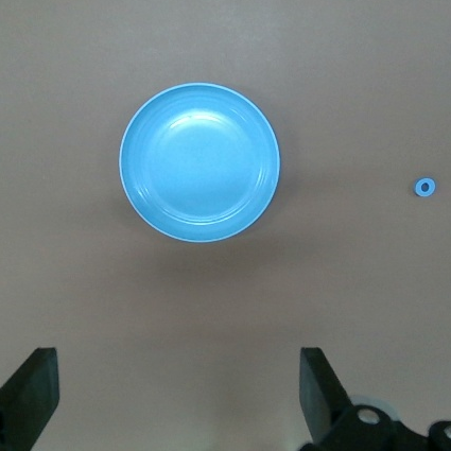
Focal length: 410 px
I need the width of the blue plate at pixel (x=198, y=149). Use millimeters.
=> The blue plate at pixel (x=198, y=149): about 195 millimeters.
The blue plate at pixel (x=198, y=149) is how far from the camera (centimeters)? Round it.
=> That's 52 centimeters.
